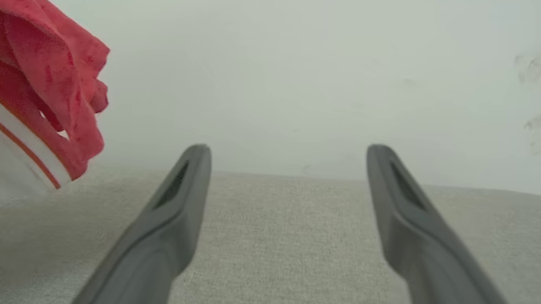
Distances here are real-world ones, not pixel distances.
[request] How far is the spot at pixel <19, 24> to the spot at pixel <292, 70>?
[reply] 42.0 centimetres
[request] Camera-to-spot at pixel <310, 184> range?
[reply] 43.5 centimetres
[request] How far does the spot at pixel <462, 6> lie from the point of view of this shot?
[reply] 51.4 centimetres
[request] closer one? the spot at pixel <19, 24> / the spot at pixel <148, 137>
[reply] the spot at pixel <19, 24>
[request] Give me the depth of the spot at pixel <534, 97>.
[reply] 55.7 centimetres
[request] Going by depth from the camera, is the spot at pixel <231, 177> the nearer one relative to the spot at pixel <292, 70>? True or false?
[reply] true
